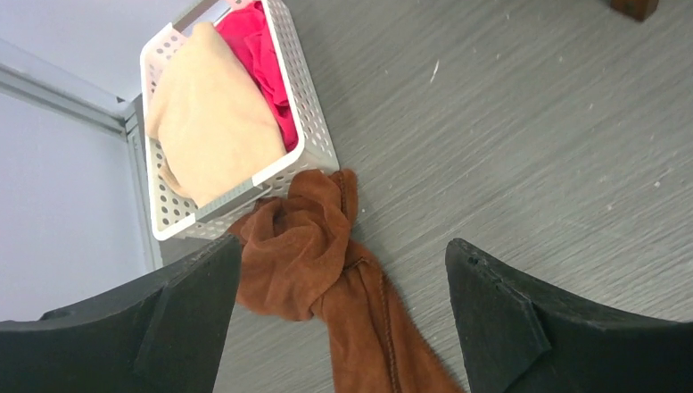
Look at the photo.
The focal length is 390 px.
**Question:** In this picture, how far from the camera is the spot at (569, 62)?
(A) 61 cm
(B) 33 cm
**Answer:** B

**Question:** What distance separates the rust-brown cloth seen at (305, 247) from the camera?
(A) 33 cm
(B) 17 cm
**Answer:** A

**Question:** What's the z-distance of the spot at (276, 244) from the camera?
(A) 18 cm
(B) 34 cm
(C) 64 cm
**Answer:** B

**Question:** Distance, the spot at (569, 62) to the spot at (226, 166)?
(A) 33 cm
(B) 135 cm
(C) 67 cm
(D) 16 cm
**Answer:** A

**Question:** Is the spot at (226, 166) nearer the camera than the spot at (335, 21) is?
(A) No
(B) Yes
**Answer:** B

